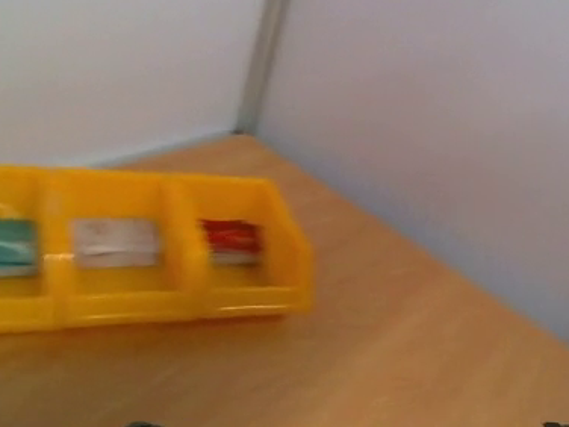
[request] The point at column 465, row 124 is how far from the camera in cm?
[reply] 78
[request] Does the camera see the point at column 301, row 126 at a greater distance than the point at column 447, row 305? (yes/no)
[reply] yes
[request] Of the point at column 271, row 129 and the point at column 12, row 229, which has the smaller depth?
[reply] point at column 12, row 229
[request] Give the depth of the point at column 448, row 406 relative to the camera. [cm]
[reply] 59
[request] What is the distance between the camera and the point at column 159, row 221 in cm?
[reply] 68
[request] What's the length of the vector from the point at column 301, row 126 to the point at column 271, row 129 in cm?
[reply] 6
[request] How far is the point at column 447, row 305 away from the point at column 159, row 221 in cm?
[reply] 37
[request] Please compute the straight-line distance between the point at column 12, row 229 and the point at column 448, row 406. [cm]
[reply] 48
